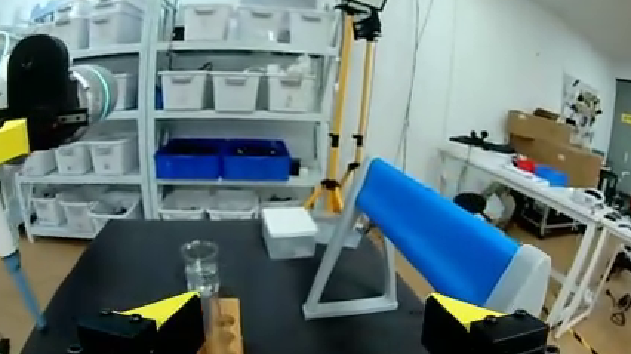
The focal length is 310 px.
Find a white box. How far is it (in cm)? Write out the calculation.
Pixel: (288, 227)
Edges: (262, 234), (316, 234)
Size in the image = 316 - 262 = 54 px
Real size: about 11.3 cm
Distance = focal length * real size / size in the image = 310 * 11.3 / 54 = 64.9 cm
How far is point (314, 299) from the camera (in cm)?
47.7
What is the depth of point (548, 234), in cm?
264.8
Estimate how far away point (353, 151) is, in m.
2.584
